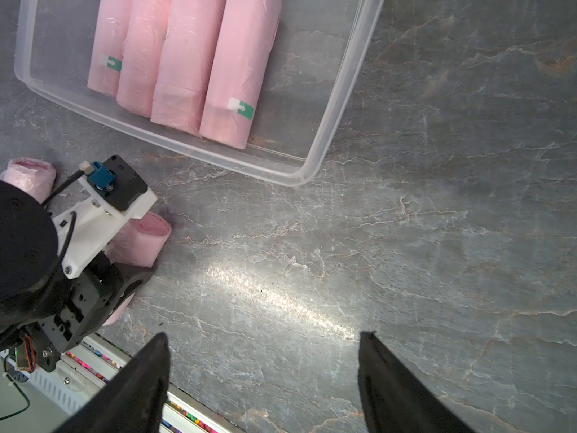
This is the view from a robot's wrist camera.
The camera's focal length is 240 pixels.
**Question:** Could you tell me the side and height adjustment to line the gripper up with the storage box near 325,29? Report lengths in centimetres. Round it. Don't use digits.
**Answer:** six centimetres right and thirteen centimetres up

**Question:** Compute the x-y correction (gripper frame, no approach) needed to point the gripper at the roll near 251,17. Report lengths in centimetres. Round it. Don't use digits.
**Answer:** one centimetre left and thirteen centimetres up

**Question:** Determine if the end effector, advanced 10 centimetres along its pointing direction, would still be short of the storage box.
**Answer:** yes

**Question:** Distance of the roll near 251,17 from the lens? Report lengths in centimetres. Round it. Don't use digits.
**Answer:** nineteen centimetres

